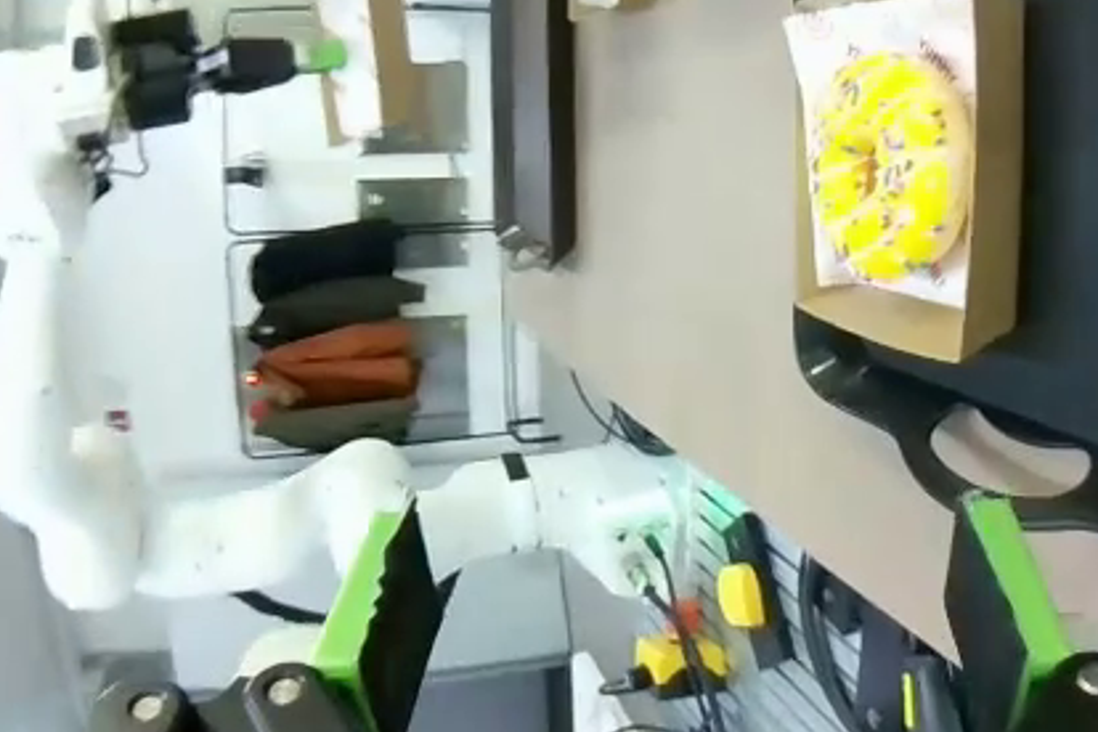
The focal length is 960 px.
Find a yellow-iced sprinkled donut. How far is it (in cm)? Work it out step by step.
Pixel: (892, 163)
Opposite edges: (879, 280), (901, 56)
Size in pixels = √((901 - 879)² + (280 - 56)²) = 225 px
Physical size ≈ 9.0 cm
Distance from the camera = focal length × physical size / size in pixels = 960 × 9.0 / 225 = 38.4 cm
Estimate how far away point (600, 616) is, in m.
4.009
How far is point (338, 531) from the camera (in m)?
0.981
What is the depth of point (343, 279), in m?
4.031
